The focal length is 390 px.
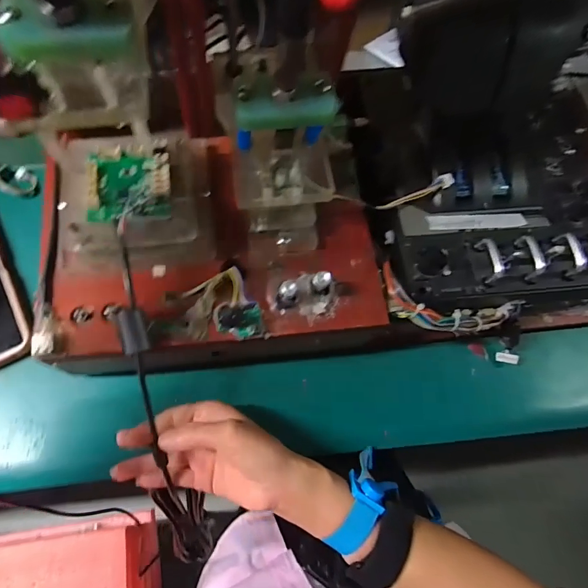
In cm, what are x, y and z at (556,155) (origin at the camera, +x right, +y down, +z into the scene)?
(21.5, -11.4, 36.5)

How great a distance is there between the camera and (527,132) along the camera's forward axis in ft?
1.232

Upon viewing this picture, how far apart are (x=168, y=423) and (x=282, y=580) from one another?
254 millimetres

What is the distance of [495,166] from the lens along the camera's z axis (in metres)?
0.349

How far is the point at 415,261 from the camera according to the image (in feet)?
1.017

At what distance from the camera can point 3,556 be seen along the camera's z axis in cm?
37.8

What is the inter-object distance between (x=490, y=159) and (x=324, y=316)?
7.84 inches

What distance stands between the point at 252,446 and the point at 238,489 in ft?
0.117

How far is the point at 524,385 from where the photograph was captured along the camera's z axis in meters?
0.372

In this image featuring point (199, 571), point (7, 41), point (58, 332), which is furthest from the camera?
point (199, 571)

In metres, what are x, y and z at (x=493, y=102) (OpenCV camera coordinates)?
(0.150, -0.146, 0.333)

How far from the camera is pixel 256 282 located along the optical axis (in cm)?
28.4

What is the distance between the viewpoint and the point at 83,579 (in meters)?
0.388

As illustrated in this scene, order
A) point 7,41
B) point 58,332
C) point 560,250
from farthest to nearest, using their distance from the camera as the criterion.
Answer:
point 560,250 → point 58,332 → point 7,41

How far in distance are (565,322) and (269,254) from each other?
0.920 feet

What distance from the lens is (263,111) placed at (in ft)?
0.782

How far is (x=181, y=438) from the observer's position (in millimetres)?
251

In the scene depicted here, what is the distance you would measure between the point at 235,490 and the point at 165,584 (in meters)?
0.360

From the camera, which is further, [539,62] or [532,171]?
[532,171]

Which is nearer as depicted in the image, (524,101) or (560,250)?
(560,250)

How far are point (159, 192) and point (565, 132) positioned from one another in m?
0.362

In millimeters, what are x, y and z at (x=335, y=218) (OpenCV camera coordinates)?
(28, -57, 310)

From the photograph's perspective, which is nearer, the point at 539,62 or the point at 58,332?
the point at 58,332
